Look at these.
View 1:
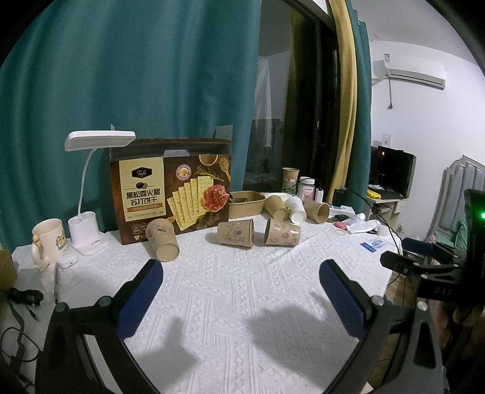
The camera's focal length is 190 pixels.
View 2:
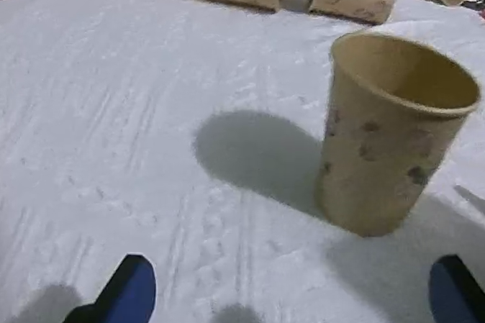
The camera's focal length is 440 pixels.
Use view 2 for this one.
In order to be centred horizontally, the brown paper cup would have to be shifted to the left.
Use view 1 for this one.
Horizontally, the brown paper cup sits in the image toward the left.
